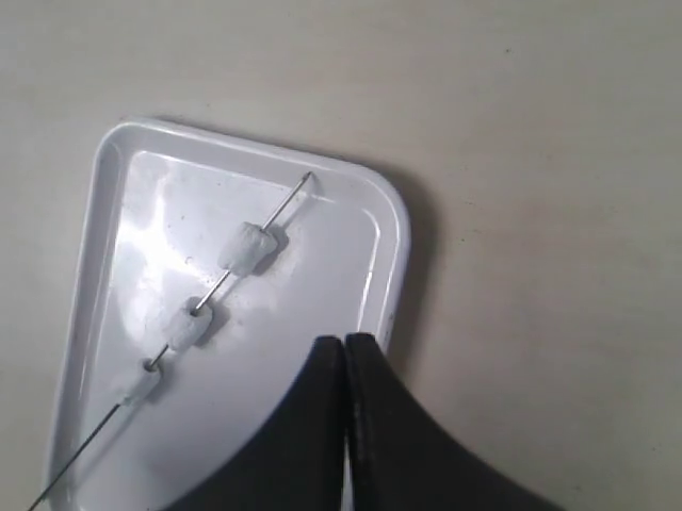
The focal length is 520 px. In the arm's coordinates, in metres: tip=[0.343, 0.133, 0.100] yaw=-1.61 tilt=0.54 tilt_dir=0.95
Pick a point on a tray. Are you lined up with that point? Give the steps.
Tray: pixel (391, 218)
Where the gripper would land: (461, 296)
Gap right in the image ~ -0.030 m
Gap up in the image ~ 0.033 m
Image right, in the arm's axes = (cos(yaw), sin(yaw)) = (cos(-1.61), sin(-1.61)) = (-0.039, -0.999)
Image up, in the arm's axes = (-sin(yaw), cos(yaw)) = (0.999, -0.039)
Move = gap right * image right + gap up * image up = -0.030 * (-0.039, -0.999) + 0.033 * (0.999, -0.039) = (0.034, 0.029) m
Goal = tip + move = (0.343, 0.133) + (0.034, 0.029) = (0.377, 0.162) m
Length of the move = sqrt(0.034**2 + 0.029**2) = 0.045 m
Lined up (within 0.02 m)? 0.045 >= 0.02, so no
